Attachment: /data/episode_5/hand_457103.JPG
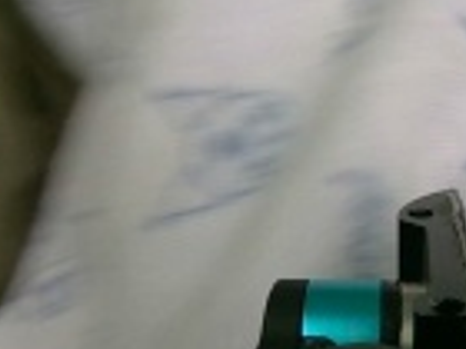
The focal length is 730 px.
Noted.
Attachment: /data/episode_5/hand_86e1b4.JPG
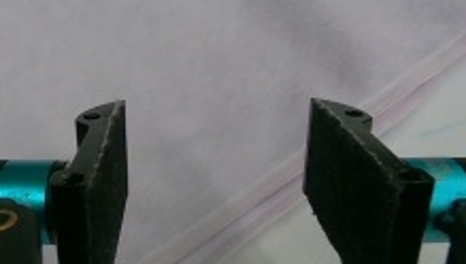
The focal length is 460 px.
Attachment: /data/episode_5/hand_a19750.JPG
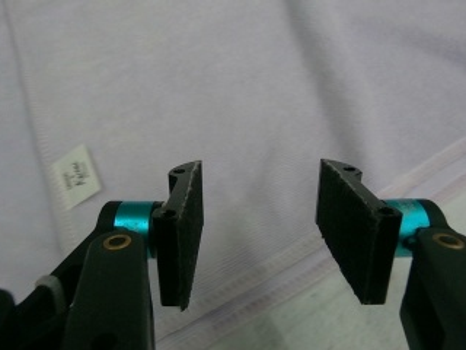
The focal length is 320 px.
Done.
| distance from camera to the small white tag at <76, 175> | 6.1 inches |
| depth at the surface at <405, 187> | 5.9 inches |
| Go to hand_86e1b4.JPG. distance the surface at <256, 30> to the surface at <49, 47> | 3.5 inches |
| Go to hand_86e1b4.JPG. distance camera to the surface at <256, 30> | 7.9 inches |
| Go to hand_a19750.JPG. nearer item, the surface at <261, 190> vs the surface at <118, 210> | the surface at <118, 210> |
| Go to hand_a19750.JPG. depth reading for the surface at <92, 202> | 5.8 inches |
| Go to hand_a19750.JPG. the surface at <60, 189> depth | 5.9 inches |
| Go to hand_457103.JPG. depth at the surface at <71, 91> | 11.1 inches |
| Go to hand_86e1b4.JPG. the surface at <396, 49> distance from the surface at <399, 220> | 5.5 inches |
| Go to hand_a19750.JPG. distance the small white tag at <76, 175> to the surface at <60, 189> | 0.4 inches |
